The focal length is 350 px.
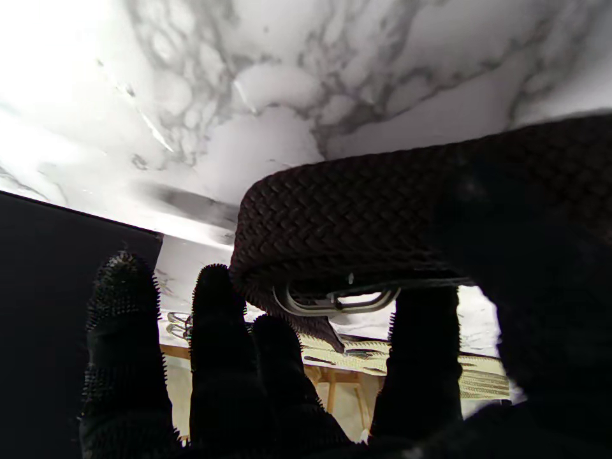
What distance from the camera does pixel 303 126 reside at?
98 millimetres

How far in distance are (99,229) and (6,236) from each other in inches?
1.22

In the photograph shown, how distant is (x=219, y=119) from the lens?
0.098 metres

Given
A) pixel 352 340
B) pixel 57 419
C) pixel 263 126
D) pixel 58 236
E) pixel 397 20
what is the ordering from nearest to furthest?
pixel 397 20 → pixel 263 126 → pixel 57 419 → pixel 58 236 → pixel 352 340

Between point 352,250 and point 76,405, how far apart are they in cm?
11.7

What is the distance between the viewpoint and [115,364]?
3.93 inches

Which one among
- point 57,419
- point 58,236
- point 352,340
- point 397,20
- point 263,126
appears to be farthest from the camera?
point 352,340

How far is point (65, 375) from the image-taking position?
0.418 ft

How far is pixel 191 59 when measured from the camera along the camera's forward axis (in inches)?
3.23

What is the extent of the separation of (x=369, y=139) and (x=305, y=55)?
0.104 ft

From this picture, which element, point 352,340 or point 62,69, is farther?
point 352,340

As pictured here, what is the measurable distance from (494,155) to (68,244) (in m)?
0.158

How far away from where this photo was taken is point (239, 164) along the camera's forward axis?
115 mm

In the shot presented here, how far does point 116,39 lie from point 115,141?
3.8 cm

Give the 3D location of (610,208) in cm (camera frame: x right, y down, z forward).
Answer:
(7.1, -0.5, 7.9)

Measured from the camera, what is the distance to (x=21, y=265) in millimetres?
133

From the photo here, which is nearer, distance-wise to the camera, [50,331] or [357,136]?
[357,136]

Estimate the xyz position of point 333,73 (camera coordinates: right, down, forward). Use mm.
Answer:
(6, -37, 83)

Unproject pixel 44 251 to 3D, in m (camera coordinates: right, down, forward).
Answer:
(-0.103, 0.009, 0.138)

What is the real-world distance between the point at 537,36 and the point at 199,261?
6.80 inches

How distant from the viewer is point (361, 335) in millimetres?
336

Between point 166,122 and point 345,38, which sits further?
point 166,122

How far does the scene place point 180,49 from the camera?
0.080 meters
